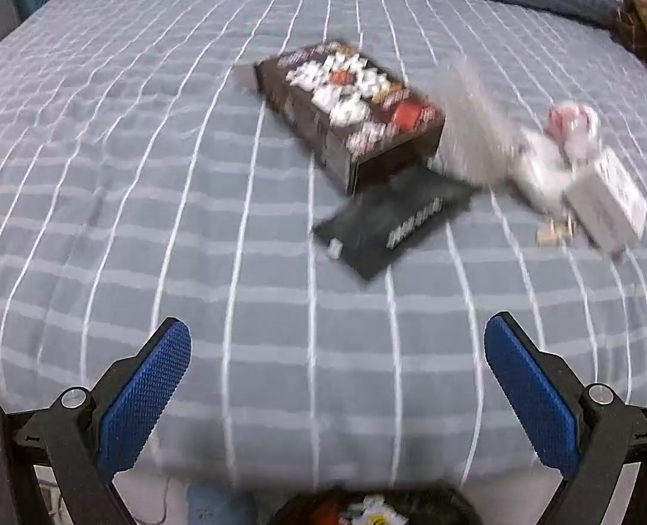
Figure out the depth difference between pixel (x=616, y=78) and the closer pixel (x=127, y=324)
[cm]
26.0 centimeters
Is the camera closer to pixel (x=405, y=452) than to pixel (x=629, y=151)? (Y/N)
Y
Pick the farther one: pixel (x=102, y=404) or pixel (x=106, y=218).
Pixel (x=106, y=218)
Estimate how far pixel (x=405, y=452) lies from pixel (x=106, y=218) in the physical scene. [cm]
25.8 centimeters
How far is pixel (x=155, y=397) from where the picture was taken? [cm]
9.0 centimeters
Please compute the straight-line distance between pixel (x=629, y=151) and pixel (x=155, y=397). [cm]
55.3 centimeters
